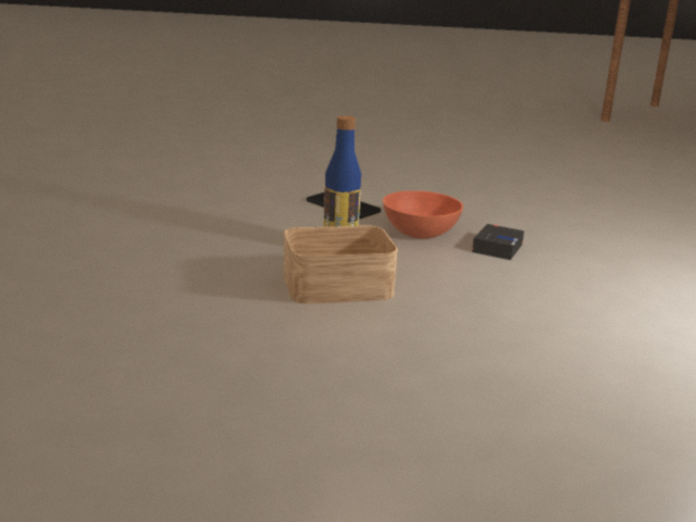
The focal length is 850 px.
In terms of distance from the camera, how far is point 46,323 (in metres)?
1.153

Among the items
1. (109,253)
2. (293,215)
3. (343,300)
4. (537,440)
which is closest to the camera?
(537,440)

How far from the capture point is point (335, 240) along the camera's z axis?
1.353m

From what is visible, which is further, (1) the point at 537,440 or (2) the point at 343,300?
(2) the point at 343,300

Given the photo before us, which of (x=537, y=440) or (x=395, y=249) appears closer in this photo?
(x=537, y=440)

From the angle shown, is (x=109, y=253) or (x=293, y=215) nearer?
(x=109, y=253)

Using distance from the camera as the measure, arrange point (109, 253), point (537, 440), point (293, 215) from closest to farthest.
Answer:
point (537, 440) < point (109, 253) < point (293, 215)

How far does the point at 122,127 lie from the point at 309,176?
1.970 feet

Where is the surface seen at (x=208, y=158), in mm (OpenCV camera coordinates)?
(-320, -236, 1949)

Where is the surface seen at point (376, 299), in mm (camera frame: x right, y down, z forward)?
(44, 58, 1274)

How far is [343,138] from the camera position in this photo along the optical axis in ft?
4.494

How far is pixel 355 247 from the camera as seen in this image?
1.365 m

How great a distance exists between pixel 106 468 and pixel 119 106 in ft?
5.599

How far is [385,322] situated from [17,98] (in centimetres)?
165.1

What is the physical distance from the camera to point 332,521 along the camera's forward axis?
0.806 meters

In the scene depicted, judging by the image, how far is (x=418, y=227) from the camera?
148.9 centimetres

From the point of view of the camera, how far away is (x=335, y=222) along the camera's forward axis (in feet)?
4.624

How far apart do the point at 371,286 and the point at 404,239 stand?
0.278m

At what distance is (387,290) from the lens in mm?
1274

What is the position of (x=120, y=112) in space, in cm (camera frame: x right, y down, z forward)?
(-62.0, -40.4, 232.2)

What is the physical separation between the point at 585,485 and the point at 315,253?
616mm

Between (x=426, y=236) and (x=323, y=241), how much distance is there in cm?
24.4

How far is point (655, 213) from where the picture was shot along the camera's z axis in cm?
174.1
